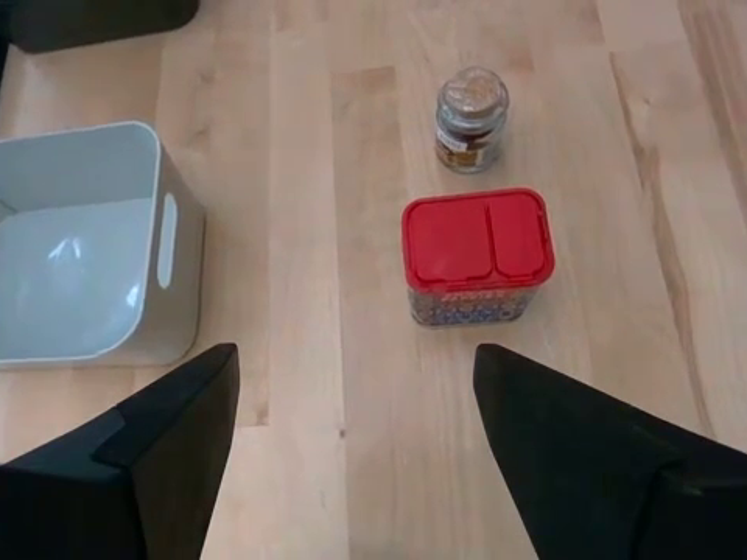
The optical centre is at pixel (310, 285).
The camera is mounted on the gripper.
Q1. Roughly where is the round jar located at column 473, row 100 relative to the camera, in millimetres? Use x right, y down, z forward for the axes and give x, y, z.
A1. (90, -102, 277)

